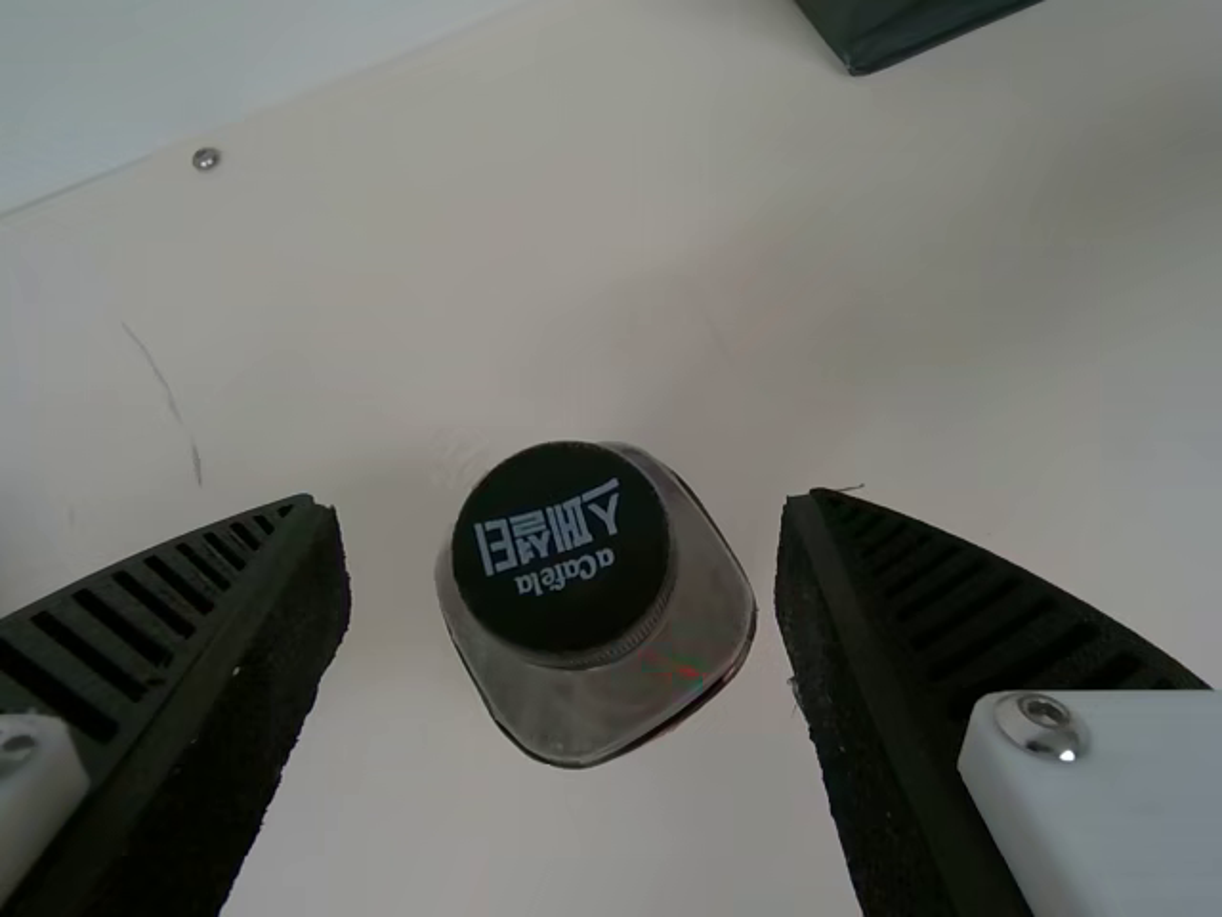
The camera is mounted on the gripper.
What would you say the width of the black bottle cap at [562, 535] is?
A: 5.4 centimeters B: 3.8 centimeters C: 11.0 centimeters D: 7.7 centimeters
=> B
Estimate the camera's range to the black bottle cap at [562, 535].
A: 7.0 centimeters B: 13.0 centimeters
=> B
